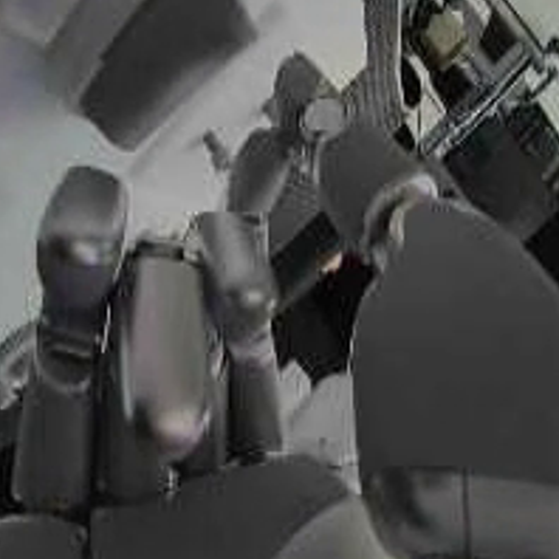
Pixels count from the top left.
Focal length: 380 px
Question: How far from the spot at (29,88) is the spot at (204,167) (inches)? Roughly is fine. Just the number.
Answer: 5

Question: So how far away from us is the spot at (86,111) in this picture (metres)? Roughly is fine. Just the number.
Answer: 0.11

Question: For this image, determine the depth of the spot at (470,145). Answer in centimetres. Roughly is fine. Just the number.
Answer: 101

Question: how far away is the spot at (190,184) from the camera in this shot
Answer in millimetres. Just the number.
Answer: 242

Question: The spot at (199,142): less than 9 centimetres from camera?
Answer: No

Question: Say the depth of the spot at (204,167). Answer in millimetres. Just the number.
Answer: 239

